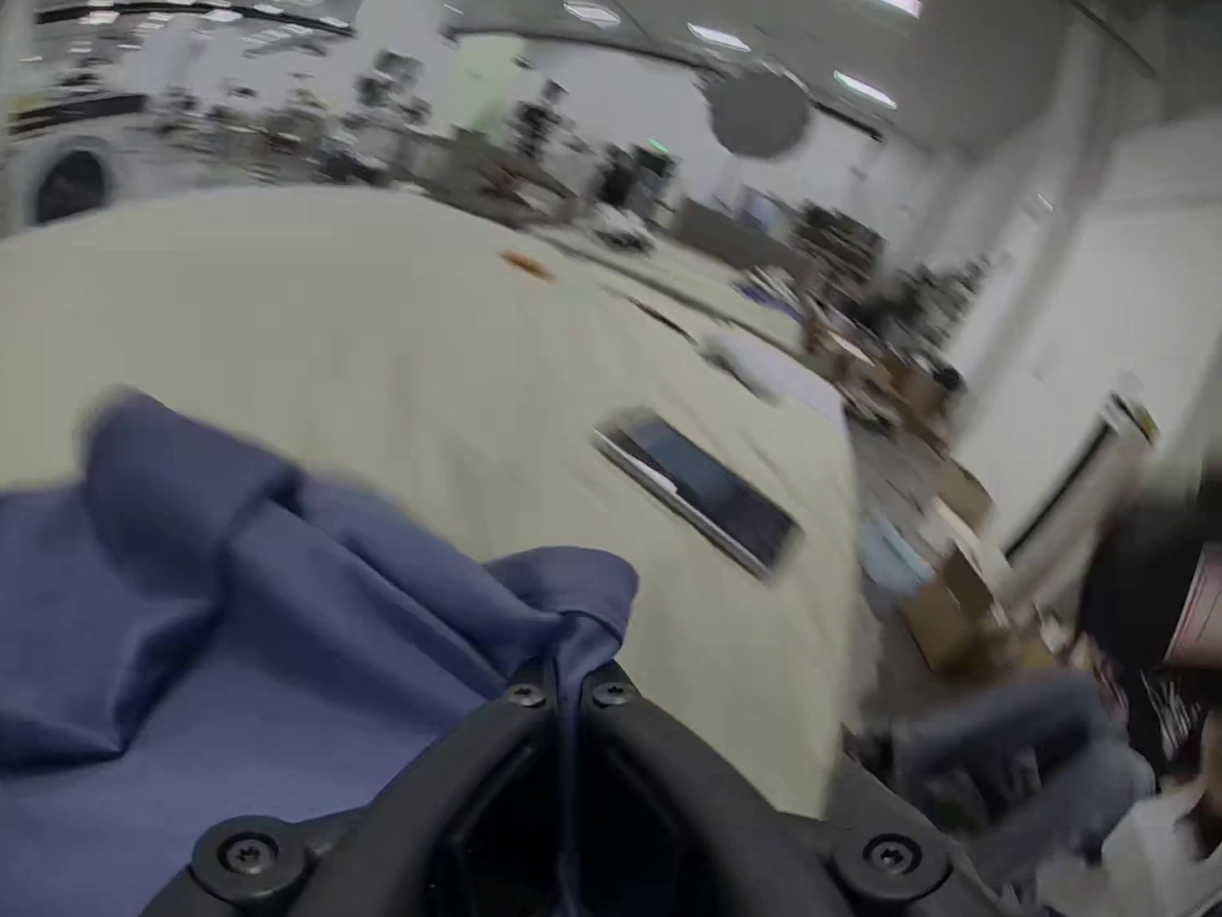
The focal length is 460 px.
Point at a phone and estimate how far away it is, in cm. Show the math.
Pixel: (642, 444)
Opposite edges: (615, 420), (784, 555)
Size in pixels = √((784 − 615)² + (555 − 420)²) = 216 px
Actual size ≈ 14.4 cm
Distance from the camera = focal length × actual size ÷ size in pixels = 460 × 14.4 ÷ 216 = 30.7 cm
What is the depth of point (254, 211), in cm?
50.5
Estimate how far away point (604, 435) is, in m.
0.298
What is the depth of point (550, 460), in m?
0.269
